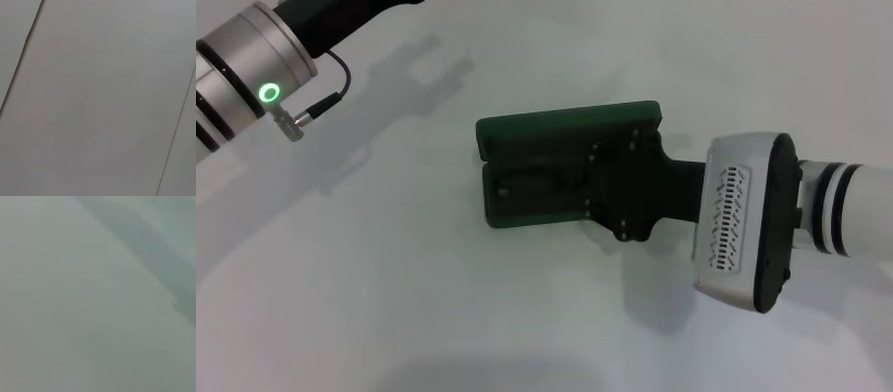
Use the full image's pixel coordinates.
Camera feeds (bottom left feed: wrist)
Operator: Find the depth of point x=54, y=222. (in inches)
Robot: 14.4 inches.
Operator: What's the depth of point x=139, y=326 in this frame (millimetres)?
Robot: 331 millimetres.
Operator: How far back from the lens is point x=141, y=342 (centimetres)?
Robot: 31.9 centimetres.
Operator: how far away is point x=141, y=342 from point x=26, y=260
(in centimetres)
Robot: 8.0 centimetres.
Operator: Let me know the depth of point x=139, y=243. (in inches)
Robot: 16.1 inches.
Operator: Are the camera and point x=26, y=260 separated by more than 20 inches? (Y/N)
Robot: N.
